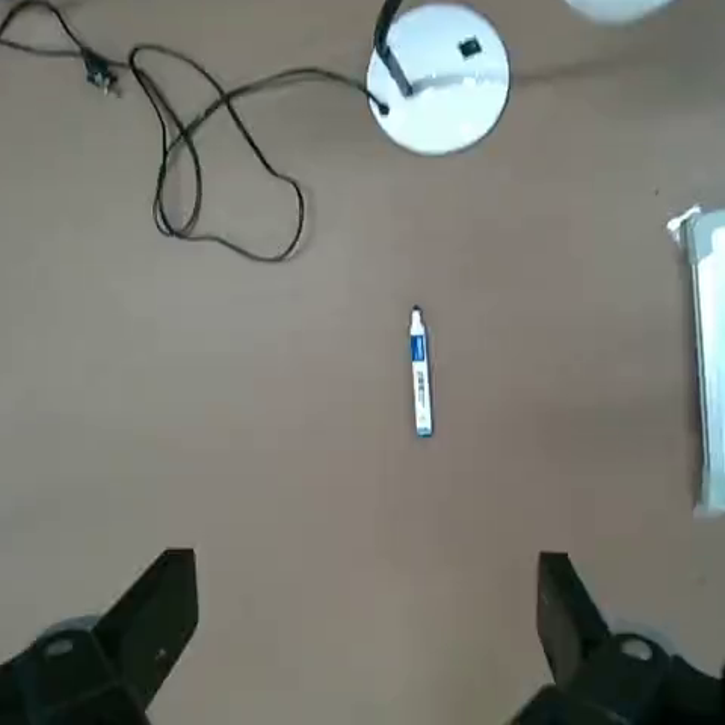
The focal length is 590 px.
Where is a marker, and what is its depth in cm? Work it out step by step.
Position in the image: (420, 375)
Endpoints: (417, 307), (424, 436)
Apparent size = sqrt((424 - 417)**2 + (436 - 307)**2) = 129 px
Actual size ~ 13.4 cm
Depth = focal length * actual size / apparent size = 590 * 13.4 / 129 = 61.3 cm
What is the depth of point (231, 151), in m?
0.611
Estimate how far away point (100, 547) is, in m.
0.675
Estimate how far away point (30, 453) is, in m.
0.671
